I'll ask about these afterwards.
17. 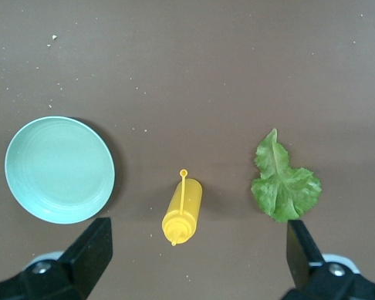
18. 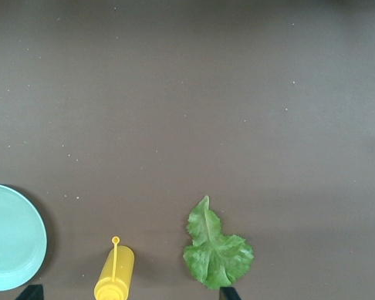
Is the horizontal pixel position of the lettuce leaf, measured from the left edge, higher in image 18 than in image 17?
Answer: no
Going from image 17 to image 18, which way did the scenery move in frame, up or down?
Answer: down
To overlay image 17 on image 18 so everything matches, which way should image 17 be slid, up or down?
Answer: down
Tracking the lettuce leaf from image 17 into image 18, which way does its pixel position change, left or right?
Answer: left
